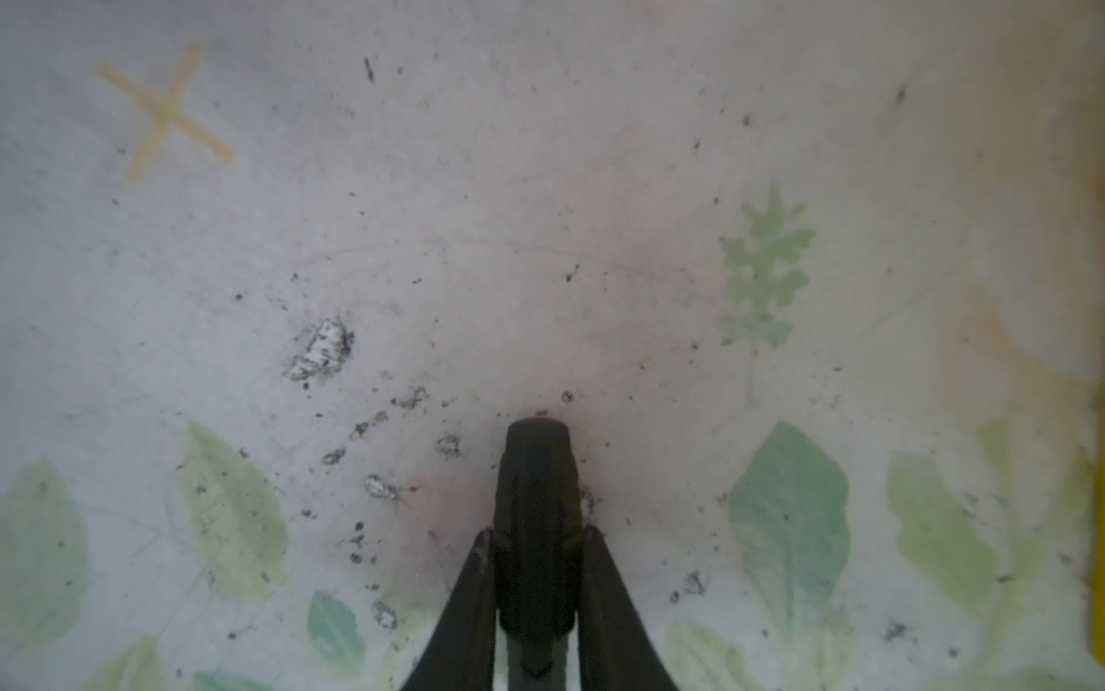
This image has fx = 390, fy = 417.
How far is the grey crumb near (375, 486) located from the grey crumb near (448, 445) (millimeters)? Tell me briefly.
Best guess: 21 millimetres.
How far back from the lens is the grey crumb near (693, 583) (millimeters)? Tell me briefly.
100 millimetres, roughly.
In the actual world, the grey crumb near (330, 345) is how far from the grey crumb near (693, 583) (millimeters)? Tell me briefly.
106 millimetres or so.
